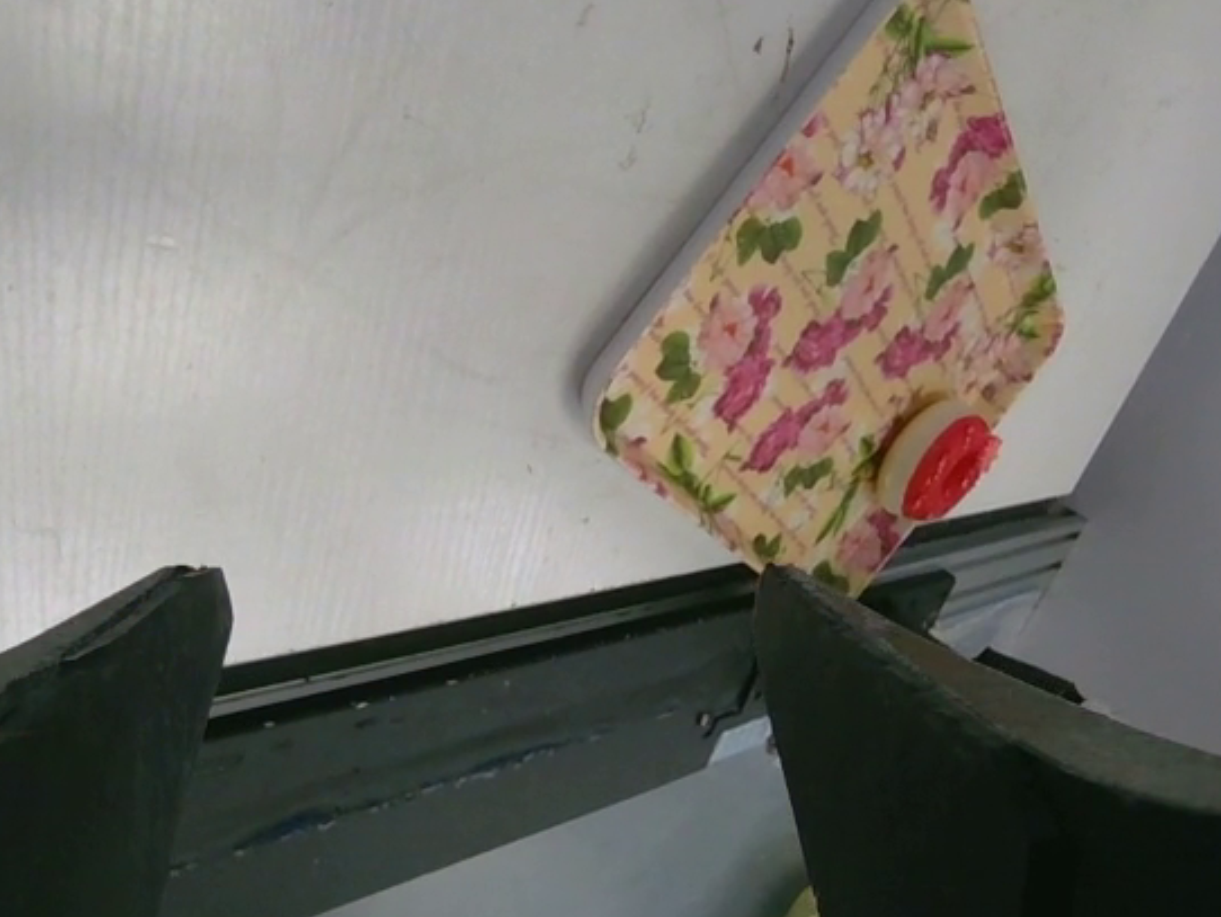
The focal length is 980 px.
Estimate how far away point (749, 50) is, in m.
0.33
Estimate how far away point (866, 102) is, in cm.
37.4
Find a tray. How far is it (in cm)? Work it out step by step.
Location: (832, 298)
Opposite edges: (705, 530), (1007, 120)
Span in pixels = √((1007 − 705)² + (530 − 120)²) = 509 px
Real span ≈ 21.8 cm
Depth = focal length × real span ÷ span in pixels = 980 × 21.8 ÷ 509 = 42.0 cm
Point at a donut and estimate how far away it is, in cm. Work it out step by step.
Location: (947, 463)
Opposite edges: (885, 509), (981, 414)
Span in pixels = √((981 − 885)² + (509 − 414)²) = 135 px
Real span ≈ 6.8 cm
Depth = focal length × real span ÷ span in pixels = 980 × 6.8 ÷ 135 = 49.4 cm
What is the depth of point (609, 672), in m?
0.49
